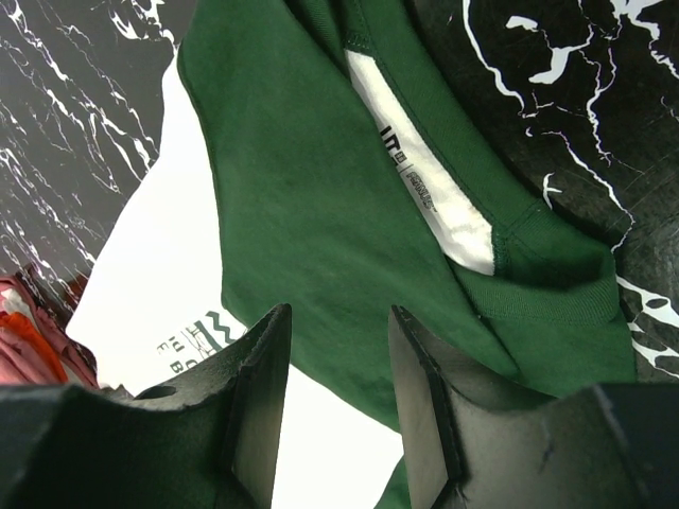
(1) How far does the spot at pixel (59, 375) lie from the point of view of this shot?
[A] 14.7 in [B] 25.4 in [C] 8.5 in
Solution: B
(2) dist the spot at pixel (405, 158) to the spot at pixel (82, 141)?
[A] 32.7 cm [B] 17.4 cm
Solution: A
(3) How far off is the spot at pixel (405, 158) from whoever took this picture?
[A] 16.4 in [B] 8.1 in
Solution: B
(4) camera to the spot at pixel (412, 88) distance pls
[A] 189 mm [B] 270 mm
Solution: A
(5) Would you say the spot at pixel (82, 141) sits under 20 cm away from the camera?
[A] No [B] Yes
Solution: A
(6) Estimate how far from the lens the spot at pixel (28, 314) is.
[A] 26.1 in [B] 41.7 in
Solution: A
